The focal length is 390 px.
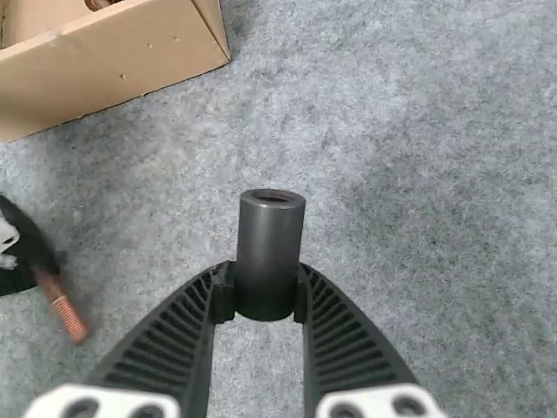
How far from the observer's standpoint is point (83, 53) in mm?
231

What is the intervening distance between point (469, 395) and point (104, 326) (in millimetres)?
202

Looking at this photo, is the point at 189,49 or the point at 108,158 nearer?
the point at 189,49

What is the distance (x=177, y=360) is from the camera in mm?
88

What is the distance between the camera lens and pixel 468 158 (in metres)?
0.214

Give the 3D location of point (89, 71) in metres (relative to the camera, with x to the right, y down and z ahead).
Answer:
(-0.123, -0.085, 0.245)

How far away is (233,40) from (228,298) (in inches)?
8.34

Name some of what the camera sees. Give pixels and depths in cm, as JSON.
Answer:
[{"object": "sleeve", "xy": [271, 247], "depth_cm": 11.7}]

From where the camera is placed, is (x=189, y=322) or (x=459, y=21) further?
(x=459, y=21)

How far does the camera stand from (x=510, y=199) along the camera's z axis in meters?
0.204

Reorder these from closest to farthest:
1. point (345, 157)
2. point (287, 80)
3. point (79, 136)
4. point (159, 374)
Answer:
1. point (159, 374)
2. point (345, 157)
3. point (287, 80)
4. point (79, 136)

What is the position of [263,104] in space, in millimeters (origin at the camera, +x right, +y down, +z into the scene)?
(-15, -68, 253)

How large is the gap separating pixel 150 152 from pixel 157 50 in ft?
0.212

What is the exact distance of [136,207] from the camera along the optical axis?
25.3 cm

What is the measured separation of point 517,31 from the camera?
0.747 ft

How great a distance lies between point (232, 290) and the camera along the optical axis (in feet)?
0.393

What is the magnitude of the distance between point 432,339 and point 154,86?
0.764 feet

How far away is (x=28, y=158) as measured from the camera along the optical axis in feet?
0.941
